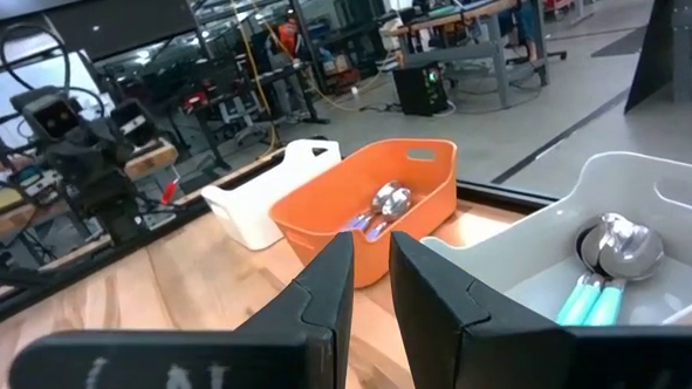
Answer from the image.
### In this picture, how far from the camera is the spot at pixel (354, 40)?
Roughly 499 cm.

### In this picture, how far from the camera is the spot at pixel (398, 31)?
Roughly 353 cm.

### In this picture, how far from the camera is the spot at pixel (340, 190)?
Roughly 49 cm.

### In this picture, how far from the camera is the spot at pixel (104, 43)?
Roughly 353 cm.

### In this picture, how far from the camera is the spot at pixel (289, 47)?
Roughly 451 cm.

### In this picture, how far from the camera is the spot at pixel (248, 96)?
Roughly 441 cm.

### Please compute the straight-line distance between the spot at pixel (248, 96) and the spot at pixel (354, 40).
Roughly 164 cm.

### In this picture, how far from the camera is the spot at pixel (91, 21)?
Roughly 345 cm.

